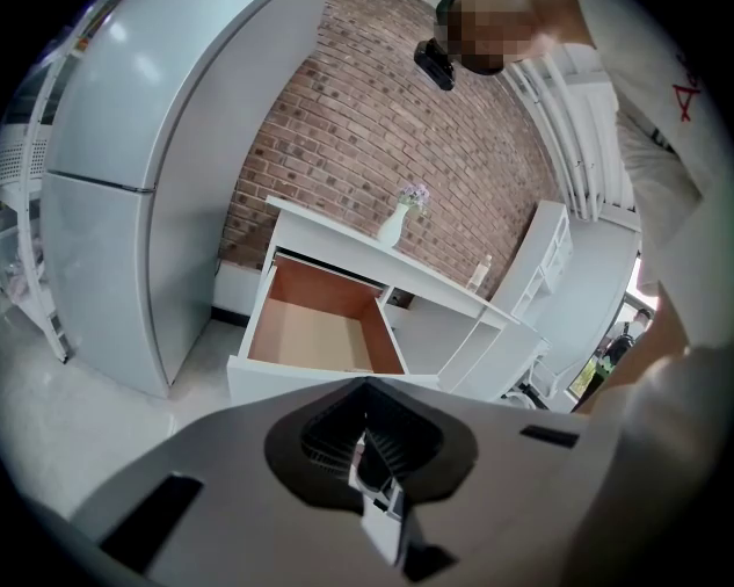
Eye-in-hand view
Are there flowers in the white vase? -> Yes, there are some purple-ish flowers in it.
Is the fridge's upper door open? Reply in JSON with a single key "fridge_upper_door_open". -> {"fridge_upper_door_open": false}
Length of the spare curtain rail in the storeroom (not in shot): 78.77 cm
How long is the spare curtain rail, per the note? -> 78.77 cm
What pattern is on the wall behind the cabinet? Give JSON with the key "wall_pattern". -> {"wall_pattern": "brick"}
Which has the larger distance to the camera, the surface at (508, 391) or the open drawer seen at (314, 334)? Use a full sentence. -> As for the surface at (508, 391) and the open drawer seen at (314, 334), the farther away is the surface at (508, 391).
